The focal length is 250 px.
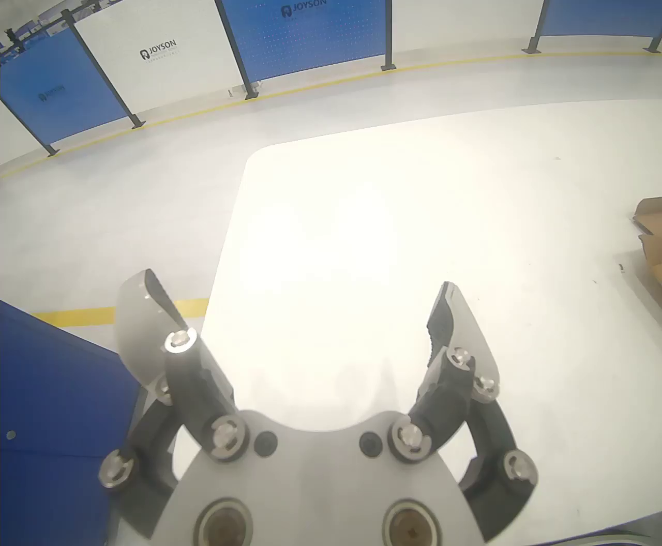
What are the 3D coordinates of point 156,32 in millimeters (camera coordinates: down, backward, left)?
(-2372, -2215, 1625)

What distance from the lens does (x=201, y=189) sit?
1.882m

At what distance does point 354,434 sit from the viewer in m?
0.061

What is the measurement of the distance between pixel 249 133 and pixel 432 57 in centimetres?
215.7

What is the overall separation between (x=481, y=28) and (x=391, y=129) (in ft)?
10.562

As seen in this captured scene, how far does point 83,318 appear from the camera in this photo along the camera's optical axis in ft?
4.504

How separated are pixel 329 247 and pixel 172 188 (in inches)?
83.87

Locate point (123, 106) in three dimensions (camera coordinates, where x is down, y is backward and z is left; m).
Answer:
(-1.963, -2.732, 2.333)

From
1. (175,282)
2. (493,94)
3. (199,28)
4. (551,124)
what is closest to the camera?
(551,124)

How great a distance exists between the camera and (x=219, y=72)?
101.91 inches

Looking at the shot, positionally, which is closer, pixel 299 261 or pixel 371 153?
pixel 299 261

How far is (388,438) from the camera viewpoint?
60 mm

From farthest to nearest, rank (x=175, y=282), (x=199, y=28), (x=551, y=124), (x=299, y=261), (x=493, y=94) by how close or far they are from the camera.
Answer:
(x=199, y=28)
(x=493, y=94)
(x=175, y=282)
(x=551, y=124)
(x=299, y=261)

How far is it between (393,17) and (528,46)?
59.08 inches

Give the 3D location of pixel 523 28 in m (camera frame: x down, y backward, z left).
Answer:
(-2.528, -2.237, -2.092)

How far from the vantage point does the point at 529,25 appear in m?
2.199

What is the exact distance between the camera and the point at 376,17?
2.255 m

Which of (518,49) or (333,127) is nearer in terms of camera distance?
(333,127)

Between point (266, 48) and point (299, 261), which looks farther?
point (266, 48)

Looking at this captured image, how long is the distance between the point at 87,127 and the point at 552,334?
451.8cm

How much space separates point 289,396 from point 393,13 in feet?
11.083

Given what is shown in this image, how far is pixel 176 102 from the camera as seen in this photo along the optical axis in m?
2.832

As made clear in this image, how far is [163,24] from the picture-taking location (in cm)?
216.6
